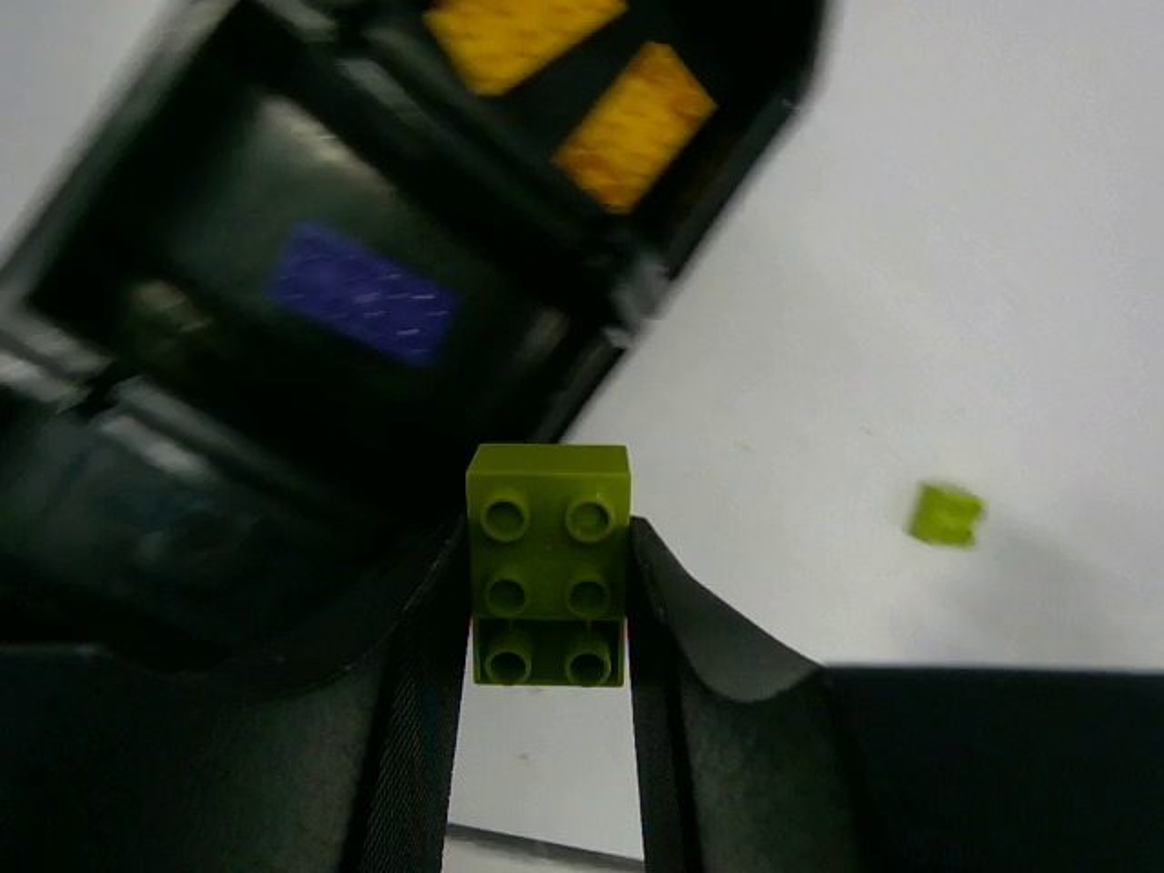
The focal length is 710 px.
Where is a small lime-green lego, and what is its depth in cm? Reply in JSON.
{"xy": [548, 504], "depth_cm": 13.4}
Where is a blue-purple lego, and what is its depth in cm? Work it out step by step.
Pixel: (333, 280)
Opposite edges: (280, 255), (446, 333)
Size in the image = √((446 - 280)² + (333 - 255)²) = 183 px
Physical size ≈ 6.6 cm
Distance from the camera = focal length × physical size / size in the image = 710 × 6.6 / 183 = 25.6 cm
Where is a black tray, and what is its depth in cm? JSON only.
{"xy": [750, 50], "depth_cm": 27.5}
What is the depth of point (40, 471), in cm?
25.6
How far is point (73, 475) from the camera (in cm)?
25.9
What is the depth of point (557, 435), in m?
0.28
